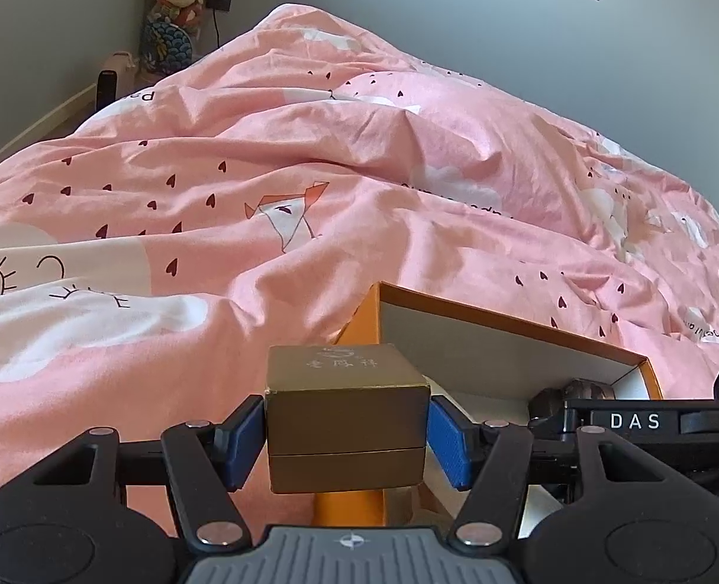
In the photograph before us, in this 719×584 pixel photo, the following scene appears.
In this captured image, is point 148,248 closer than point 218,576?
No

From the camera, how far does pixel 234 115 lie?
532 millimetres

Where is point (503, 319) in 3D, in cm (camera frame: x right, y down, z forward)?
(10.5, 1.9, 30.9)

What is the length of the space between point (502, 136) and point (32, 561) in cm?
66.8

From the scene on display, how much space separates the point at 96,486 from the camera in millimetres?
66

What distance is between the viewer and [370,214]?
1.531 ft

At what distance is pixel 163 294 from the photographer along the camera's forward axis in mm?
336

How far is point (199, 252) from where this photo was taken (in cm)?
36.9

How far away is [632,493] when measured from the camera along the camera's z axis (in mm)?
61

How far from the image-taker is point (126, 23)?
1.400m

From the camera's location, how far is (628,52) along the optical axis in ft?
4.943

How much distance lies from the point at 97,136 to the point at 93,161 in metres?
0.056

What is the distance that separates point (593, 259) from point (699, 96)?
189.5 centimetres

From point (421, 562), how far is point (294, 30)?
94.9 centimetres

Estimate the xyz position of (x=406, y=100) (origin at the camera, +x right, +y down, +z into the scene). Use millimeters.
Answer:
(76, -307, 661)

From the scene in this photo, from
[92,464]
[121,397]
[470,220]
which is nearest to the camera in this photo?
[92,464]

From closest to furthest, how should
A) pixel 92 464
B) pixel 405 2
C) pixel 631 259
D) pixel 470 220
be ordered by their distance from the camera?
pixel 92 464 < pixel 470 220 < pixel 631 259 < pixel 405 2

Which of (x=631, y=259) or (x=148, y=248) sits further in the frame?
(x=631, y=259)

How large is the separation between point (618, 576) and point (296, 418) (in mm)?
100

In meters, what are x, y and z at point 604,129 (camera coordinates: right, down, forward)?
(1.180, -0.785, 1.789)

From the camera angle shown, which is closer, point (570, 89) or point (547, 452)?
point (547, 452)

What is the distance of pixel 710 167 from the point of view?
69.05 inches

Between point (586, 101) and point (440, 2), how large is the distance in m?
0.802
